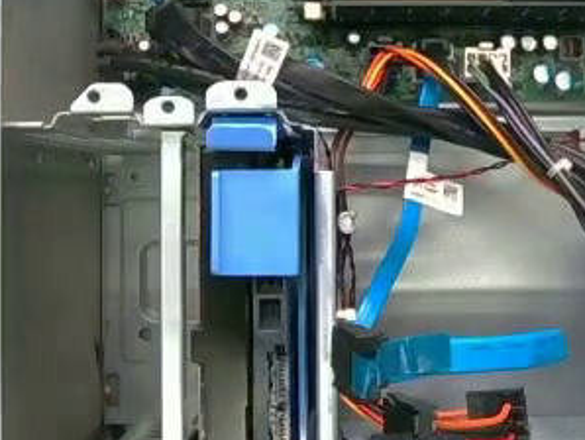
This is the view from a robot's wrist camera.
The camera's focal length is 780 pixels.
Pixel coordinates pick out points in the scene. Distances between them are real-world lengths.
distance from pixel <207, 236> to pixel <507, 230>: 18.9 centimetres
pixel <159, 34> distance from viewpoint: 29.2 centimetres
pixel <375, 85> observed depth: 29.0 centimetres
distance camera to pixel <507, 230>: 34.5 centimetres
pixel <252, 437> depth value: 20.0 centimetres
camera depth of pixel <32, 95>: 23.5 centimetres
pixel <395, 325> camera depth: 34.9 centimetres
